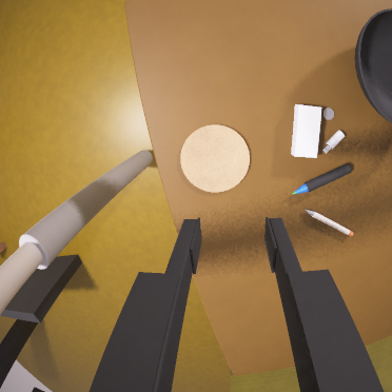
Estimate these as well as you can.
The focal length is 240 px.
How much distance lies between the pen seen at <330, 223> and the box seen at <306, 131>, point to point?
165mm

How far back from the lens is the plug seen at <333, 141>?
306mm

Estimate the camera's range to the box seen at <306, 131>.
299mm

Distance from camera: which is greater, the coin seen at <328, 114> or the surface at <245, 302>?
The surface at <245, 302>

In this picture, how far from the camera is the marker seen at <324, 179>?
325mm

